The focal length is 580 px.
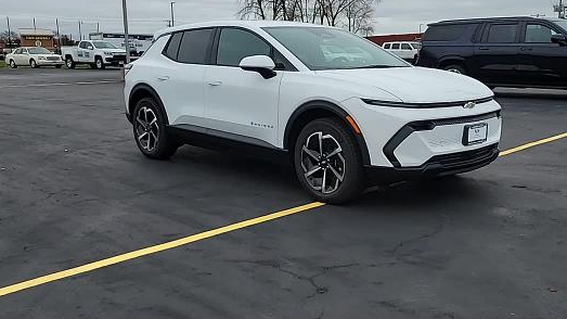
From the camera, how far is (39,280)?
3706 millimetres

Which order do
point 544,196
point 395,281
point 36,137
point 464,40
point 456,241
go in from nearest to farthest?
point 395,281 < point 456,241 < point 544,196 < point 36,137 < point 464,40

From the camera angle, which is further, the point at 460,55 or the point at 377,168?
the point at 460,55

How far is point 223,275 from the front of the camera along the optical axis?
3727mm

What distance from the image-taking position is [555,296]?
10.8 feet

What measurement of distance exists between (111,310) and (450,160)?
114 inches

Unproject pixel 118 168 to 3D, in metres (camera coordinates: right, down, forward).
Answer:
(-1.92, 0.11, 6.91)

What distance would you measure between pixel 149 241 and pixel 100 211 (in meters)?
1.02

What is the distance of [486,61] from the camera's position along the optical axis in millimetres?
13991

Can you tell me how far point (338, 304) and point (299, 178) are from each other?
7.34 ft

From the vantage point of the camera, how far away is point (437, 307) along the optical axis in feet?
10.5

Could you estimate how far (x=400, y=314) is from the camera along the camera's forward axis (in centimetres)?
314

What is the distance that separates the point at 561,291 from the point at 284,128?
111 inches

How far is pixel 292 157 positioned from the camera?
547cm

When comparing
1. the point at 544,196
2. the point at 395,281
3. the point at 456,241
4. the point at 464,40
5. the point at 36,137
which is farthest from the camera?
the point at 464,40

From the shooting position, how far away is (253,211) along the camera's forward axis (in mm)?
5096

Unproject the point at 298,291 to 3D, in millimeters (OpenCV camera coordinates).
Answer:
(90, 777, 3462)

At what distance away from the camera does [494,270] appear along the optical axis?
3663mm

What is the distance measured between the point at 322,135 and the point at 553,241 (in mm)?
2042

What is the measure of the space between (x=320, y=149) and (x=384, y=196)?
0.78 meters

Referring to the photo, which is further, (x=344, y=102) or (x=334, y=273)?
(x=344, y=102)

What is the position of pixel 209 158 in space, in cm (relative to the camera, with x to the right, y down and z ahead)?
(-93, -1, 744)

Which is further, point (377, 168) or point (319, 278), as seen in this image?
point (377, 168)
